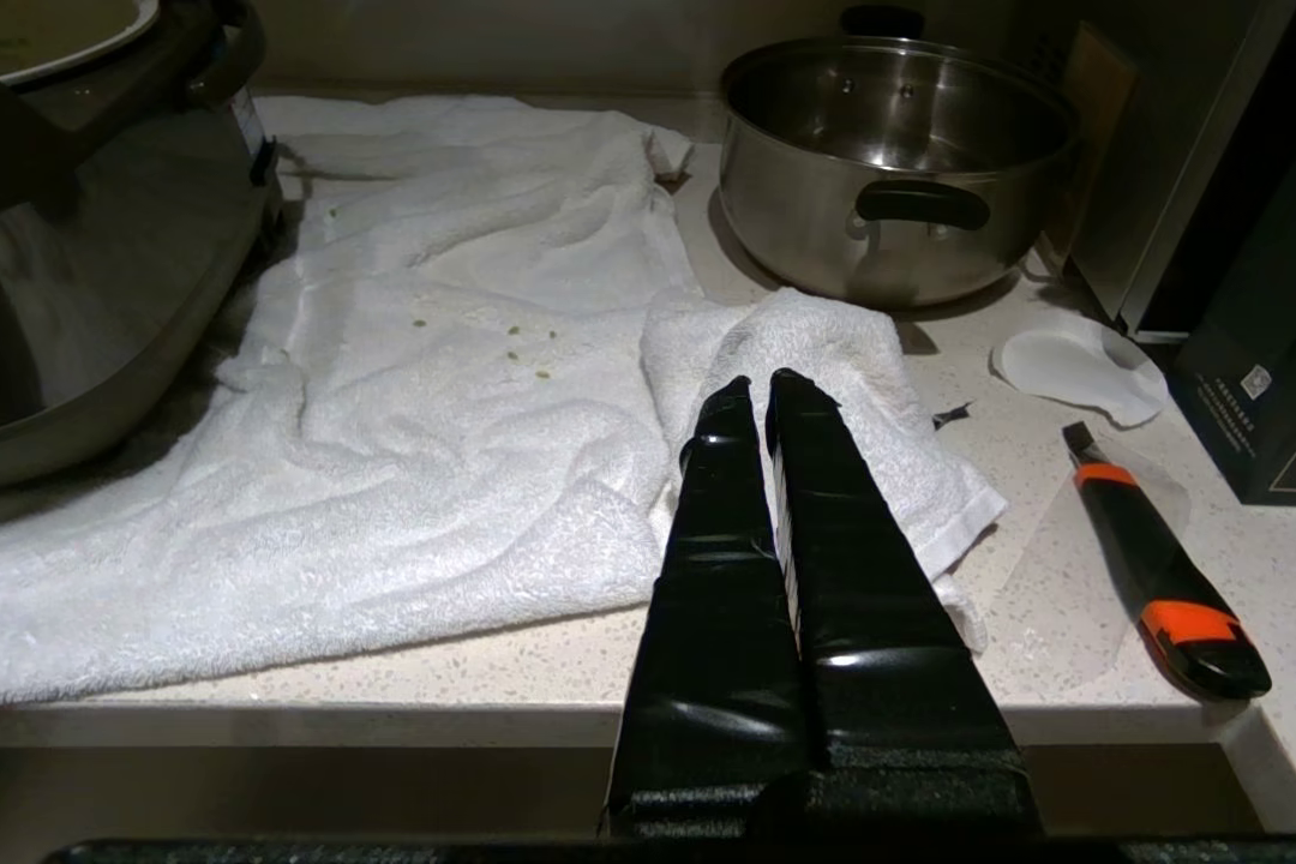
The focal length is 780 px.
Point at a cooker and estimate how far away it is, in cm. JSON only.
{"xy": [85, 264], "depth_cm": 34.4}
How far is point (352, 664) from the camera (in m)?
0.343
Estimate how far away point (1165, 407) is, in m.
0.496
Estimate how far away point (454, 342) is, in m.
0.484
